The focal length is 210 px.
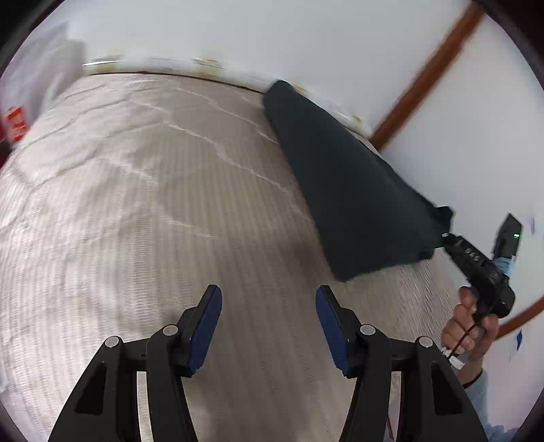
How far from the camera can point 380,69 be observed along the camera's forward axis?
0.44 m

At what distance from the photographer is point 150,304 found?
133 millimetres

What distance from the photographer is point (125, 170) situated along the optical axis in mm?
181

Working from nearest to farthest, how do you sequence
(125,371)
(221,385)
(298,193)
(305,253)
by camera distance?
(125,371), (221,385), (305,253), (298,193)

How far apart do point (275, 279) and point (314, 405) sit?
0.12 metres

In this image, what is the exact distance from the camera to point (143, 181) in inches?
7.25

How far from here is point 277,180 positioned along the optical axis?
10.61 inches

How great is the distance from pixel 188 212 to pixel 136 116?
197 mm

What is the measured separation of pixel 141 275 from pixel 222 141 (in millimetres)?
206

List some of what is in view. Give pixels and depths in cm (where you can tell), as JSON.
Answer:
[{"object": "white wall", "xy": [272, 34]}, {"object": "brown wooden strip", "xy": [425, 75]}, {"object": "ribbed beige mattress", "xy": [143, 211], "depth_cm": 16.9}, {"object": "dark garment", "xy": [350, 190]}]

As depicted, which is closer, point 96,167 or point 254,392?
point 254,392

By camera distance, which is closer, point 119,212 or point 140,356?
point 140,356

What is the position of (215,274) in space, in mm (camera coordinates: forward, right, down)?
(168, -42, 34)

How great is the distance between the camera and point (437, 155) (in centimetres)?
54.5

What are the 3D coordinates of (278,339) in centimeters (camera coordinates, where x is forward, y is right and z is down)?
(15.3, 1.0, 8.4)

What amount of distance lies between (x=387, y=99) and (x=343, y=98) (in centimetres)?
19.1

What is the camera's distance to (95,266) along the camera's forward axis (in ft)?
0.41

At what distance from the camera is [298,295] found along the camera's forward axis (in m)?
0.19
